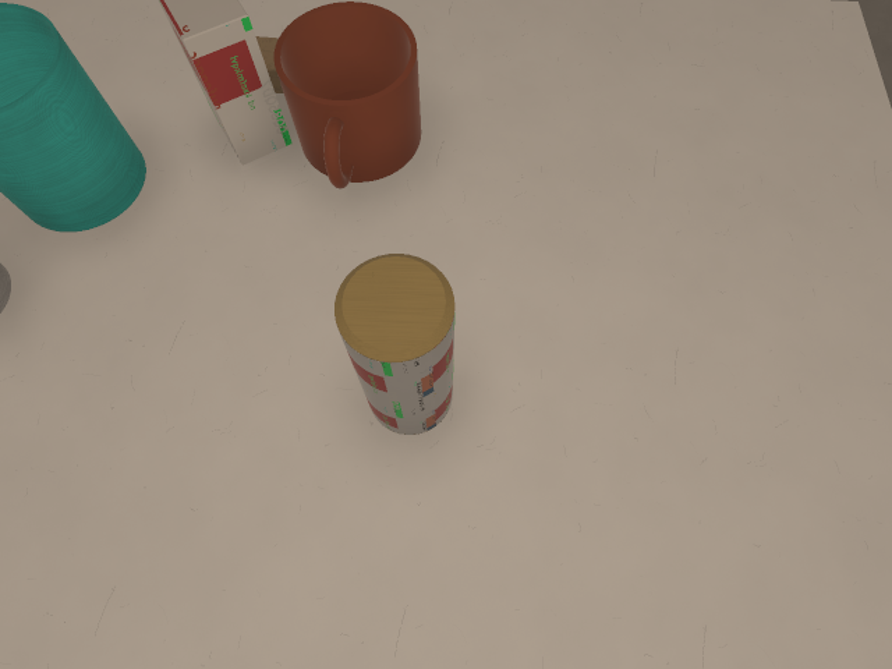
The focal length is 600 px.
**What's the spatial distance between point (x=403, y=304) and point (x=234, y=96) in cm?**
23.9 cm

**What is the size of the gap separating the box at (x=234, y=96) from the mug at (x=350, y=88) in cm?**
0.6 cm

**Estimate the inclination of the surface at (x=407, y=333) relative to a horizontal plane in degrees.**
0°

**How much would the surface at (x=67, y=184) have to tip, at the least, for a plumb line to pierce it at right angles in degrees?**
90°

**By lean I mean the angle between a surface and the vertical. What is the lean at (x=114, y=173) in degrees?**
0°

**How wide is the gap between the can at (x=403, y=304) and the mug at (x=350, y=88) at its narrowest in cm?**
12.1 cm

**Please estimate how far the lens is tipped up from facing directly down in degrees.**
24°

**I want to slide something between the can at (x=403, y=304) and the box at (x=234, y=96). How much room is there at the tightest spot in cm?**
19.8 cm

